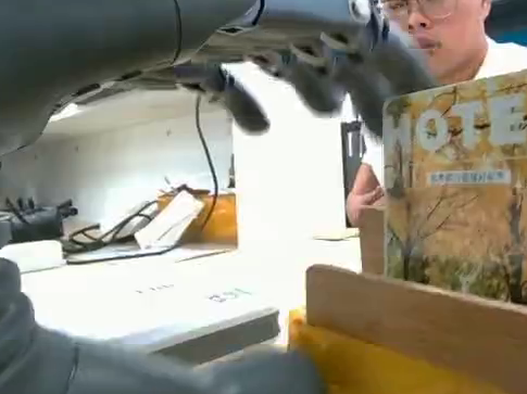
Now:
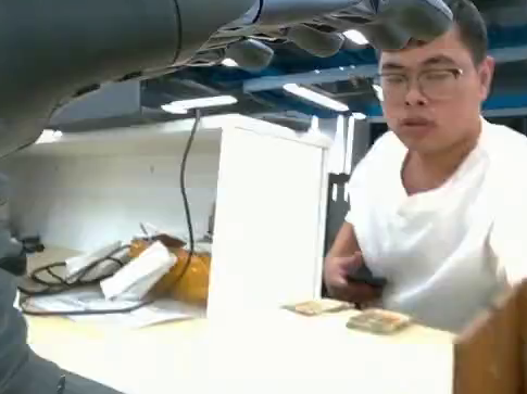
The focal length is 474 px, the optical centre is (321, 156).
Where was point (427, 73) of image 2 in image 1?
out of view
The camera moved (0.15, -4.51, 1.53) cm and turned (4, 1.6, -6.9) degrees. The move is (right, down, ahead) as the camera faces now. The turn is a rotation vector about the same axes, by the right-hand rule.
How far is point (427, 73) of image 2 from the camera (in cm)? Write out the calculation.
Same point in image 1: out of view, so can't triangulate
Depth ≈ 60.4 cm
